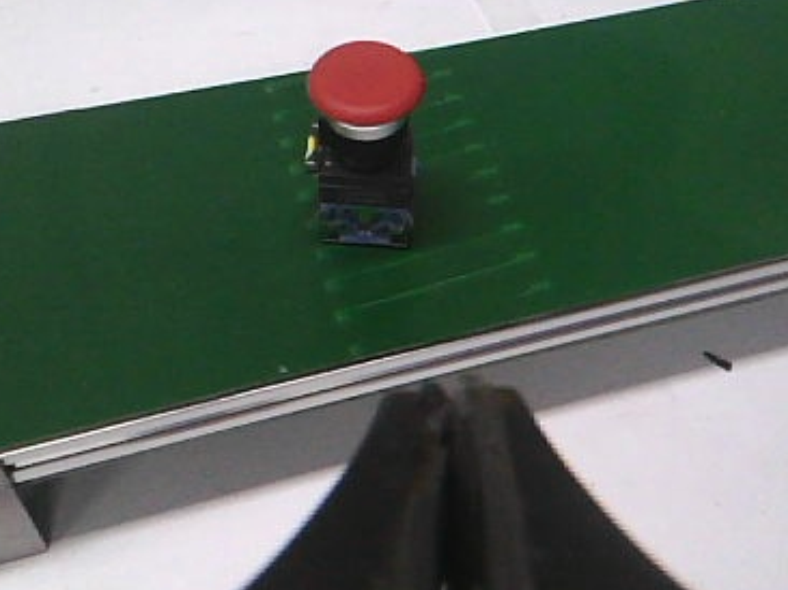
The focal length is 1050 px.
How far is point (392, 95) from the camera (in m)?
0.34
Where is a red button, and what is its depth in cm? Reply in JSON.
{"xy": [364, 82], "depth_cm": 34.1}
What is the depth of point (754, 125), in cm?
44.3
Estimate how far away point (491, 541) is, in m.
0.09
